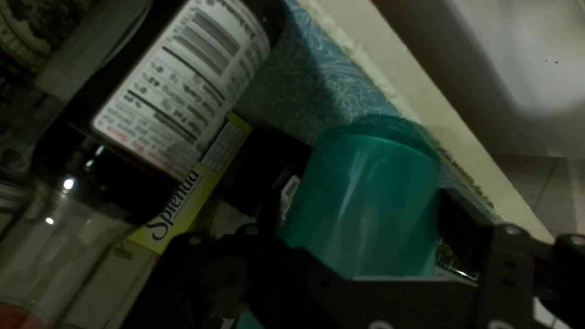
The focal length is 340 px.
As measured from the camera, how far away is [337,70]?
151 mm

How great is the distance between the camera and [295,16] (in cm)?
13.0

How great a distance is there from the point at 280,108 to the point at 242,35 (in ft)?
0.431

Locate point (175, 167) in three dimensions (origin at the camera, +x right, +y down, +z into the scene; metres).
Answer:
(-0.040, 0.000, 0.112)

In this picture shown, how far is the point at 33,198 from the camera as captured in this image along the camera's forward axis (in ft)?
0.334

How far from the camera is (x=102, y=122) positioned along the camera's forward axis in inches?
3.87

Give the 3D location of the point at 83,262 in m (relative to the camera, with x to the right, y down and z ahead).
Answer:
(-0.068, 0.031, 0.109)

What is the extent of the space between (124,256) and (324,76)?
10.38 inches

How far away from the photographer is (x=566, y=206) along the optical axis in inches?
12.32

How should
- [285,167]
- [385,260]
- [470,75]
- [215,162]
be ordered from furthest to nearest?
1. [215,162]
2. [285,167]
3. [470,75]
4. [385,260]

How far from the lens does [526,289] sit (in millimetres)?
83

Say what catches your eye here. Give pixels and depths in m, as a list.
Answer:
- cup [365, 206]: 0.135 m
- dark bottle [183, 86]: 0.106 m
- yellow Splenda box [183, 206]: 0.324 m

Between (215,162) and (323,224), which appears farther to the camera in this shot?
(215,162)

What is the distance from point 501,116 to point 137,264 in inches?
13.81

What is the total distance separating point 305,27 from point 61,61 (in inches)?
4.87

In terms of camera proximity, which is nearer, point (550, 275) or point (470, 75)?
point (550, 275)

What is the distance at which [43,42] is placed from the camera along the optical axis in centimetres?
11.8

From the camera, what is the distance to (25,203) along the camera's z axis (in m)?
0.104
